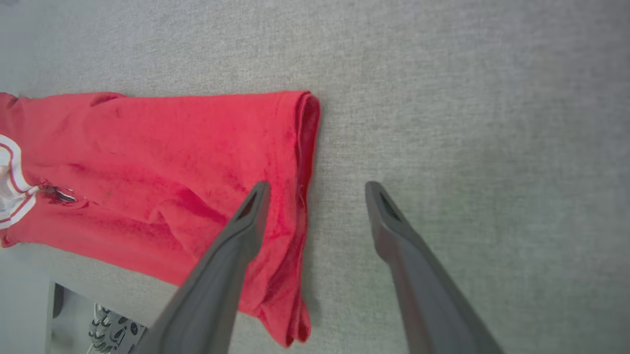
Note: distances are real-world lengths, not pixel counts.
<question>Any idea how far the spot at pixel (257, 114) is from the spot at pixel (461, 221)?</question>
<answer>About 4.6 inches.</answer>
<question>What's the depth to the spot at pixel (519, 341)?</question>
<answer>About 4.0 inches.</answer>
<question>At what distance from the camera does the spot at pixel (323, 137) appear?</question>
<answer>About 5.3 inches.</answer>
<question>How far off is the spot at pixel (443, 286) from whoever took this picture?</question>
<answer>About 2.5 inches.</answer>
